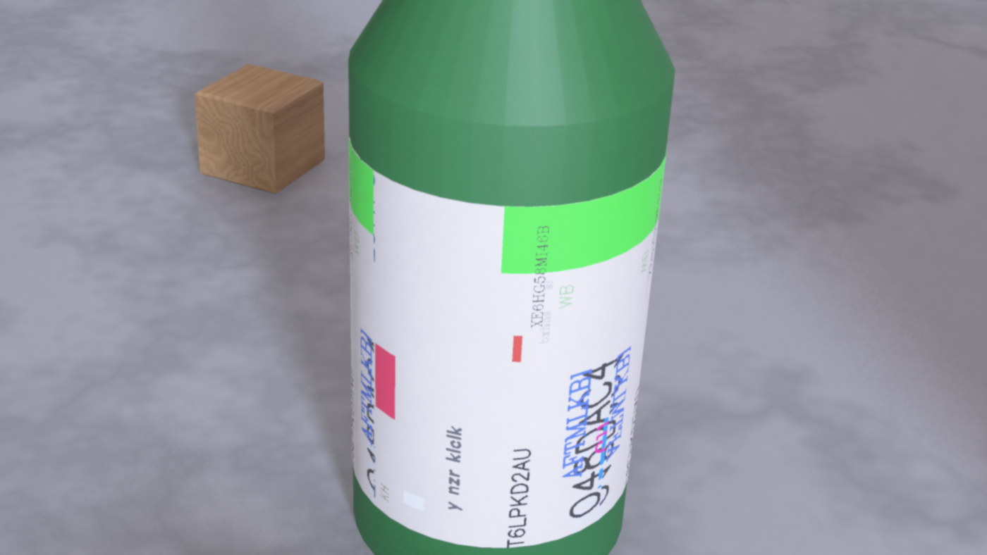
Input: Would you say the surface at x=387, y=149 or the block at x=260, y=127 is farther from the camera?
Output: the block at x=260, y=127
Input: Is the surface at x=495, y=97 more distant from the camera than 0.6 m?
Output: no
Input: Depth check: is the surface at x=95, y=189 in front of the surface at x=862, y=8 from the camera's point of view?
Output: yes
Input: What is the depth value of the surface at x=144, y=209 in metres?
Output: 0.454 m
Input: Please compute the straight-line distance between the block at x=260, y=127 and the surface at x=862, y=8. In metres, please.
Output: 0.346 m
Input: depth of the surface at x=135, y=227
In metres, please.
Output: 0.443 m
Input: Where along the depth axis is the surface at x=532, y=296, counting from the camera in metres?
Output: 0.263 m
